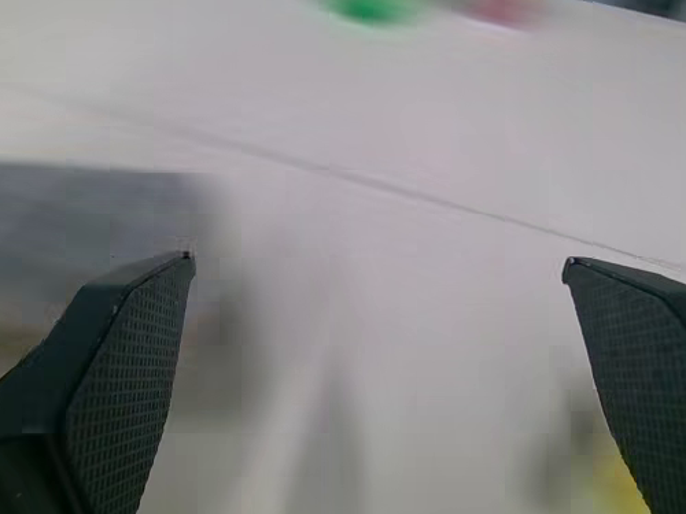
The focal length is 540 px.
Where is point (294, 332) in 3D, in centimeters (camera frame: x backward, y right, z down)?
(-19.6, -1.8, 2.7)

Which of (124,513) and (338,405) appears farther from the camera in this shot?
(338,405)

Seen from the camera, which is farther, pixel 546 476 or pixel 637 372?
pixel 546 476

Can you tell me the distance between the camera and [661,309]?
0.248ft

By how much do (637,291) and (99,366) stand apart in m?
0.075

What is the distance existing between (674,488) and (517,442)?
10.2 cm

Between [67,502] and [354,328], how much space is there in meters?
0.146

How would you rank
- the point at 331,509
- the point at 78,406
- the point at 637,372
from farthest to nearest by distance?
the point at 331,509, the point at 637,372, the point at 78,406

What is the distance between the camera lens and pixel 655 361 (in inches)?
3.03

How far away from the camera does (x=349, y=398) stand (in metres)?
0.180

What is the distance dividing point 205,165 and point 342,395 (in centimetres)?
14.1

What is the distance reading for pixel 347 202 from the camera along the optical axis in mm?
261

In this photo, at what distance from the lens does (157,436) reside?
0.082m

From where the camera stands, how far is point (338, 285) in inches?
8.52

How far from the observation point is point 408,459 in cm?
16.7

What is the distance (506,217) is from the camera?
271mm

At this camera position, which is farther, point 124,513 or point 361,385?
point 361,385

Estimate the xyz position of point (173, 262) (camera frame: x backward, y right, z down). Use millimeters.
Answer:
(-94, -30, 1)

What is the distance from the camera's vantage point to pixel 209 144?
0.918 feet

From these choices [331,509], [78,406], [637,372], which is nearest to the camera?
[78,406]

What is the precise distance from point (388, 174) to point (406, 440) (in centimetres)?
15.2

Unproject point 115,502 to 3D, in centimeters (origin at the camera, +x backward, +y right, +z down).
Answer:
(-6.7, -2.9, 3.1)

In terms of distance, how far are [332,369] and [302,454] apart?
0.033m
